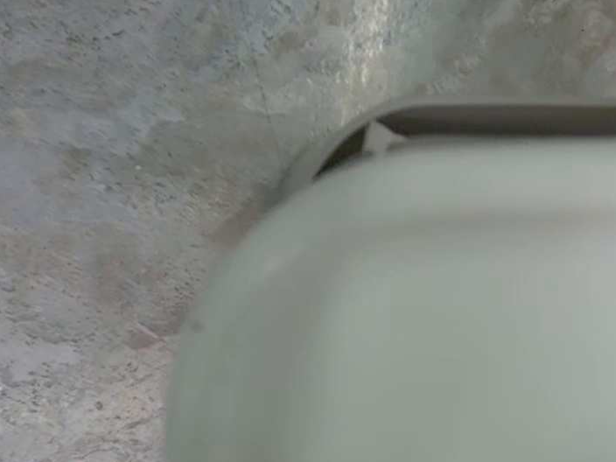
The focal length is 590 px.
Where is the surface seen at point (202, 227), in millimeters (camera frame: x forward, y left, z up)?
(185, 29, -1)

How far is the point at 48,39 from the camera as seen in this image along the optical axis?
0.177m

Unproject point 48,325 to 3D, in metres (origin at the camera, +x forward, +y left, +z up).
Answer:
(0.184, 0.072, -0.027)

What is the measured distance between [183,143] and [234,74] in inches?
0.90

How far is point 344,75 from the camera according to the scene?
183 mm

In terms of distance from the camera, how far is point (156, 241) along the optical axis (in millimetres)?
184

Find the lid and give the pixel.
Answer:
(592,346)

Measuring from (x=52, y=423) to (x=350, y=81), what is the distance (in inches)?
5.12

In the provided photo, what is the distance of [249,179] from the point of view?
18.4cm

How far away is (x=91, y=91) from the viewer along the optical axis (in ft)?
0.588

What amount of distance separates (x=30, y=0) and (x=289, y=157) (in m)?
0.072

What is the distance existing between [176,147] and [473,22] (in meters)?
0.094

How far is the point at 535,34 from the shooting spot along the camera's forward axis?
18.6 centimetres

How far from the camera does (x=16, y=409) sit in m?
0.186

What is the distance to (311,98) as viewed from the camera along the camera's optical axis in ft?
0.601
